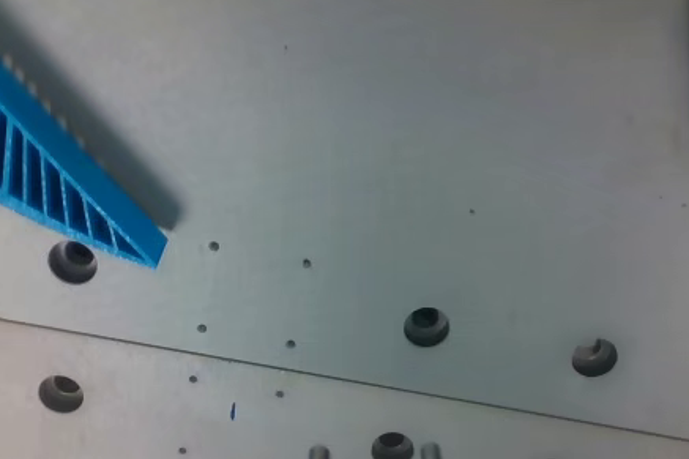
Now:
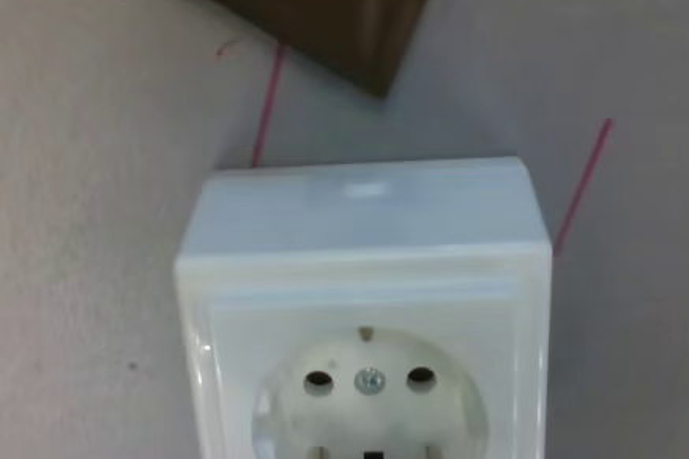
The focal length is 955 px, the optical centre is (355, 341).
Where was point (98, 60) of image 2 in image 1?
out of view
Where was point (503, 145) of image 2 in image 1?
out of view
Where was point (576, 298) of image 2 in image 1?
out of view
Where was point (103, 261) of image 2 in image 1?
out of view
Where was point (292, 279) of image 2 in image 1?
out of view
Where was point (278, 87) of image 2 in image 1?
out of view
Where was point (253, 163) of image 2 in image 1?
out of view
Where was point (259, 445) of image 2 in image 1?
out of view
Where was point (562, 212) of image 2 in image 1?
out of view
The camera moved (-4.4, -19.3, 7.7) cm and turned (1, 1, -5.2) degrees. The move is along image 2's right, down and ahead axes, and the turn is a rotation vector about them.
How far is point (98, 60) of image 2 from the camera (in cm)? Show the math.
In image 1: out of view, so can't triangulate
Depth ≈ 18.4 cm
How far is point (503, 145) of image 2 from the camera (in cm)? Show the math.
In image 1: out of view, so can't triangulate
Depth ≈ 19.0 cm
